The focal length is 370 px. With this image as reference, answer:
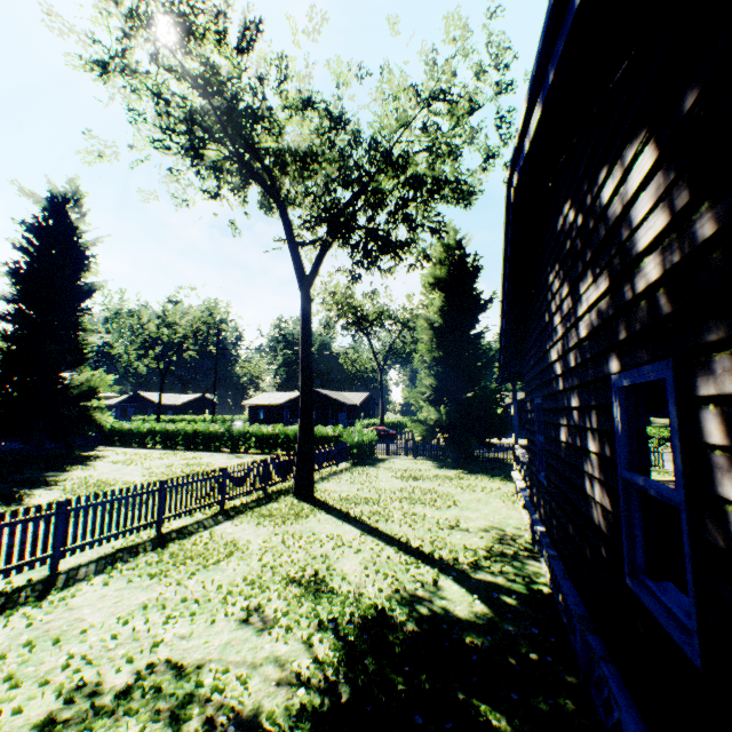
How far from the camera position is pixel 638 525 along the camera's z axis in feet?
9.04

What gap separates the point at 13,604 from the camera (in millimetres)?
6105

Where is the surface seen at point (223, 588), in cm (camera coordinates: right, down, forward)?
(-262, 409, 673)

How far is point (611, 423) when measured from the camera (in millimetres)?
3078

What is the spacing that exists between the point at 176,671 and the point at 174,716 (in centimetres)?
74

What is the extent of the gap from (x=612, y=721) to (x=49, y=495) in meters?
17.7

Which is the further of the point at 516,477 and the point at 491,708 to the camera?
the point at 516,477

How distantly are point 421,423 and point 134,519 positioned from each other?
61.9 ft

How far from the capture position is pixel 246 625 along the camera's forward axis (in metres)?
5.58

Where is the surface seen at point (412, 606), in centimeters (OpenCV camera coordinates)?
(78, 405, 616)

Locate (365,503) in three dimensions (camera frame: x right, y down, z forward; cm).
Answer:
(-2, 486, 1291)

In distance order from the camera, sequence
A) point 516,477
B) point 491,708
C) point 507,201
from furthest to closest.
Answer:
point 516,477, point 507,201, point 491,708

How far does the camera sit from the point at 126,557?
318 inches

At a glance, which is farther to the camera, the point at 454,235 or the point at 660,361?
the point at 454,235

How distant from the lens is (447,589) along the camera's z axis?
6.77 meters

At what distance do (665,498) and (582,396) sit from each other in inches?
71.3

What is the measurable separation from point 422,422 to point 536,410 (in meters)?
18.1

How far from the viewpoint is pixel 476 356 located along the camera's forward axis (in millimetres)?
24109

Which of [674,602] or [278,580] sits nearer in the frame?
[674,602]

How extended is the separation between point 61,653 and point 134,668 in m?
1.18

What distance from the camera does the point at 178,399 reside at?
7431 cm

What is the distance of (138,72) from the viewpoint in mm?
14961

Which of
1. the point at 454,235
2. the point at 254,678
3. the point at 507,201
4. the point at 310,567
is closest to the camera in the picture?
the point at 254,678
